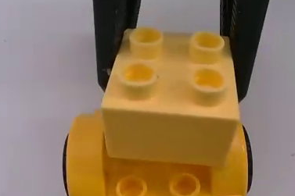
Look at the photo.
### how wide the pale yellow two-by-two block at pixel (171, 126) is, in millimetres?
32 mm.

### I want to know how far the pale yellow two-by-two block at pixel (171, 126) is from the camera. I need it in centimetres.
7.5 cm.

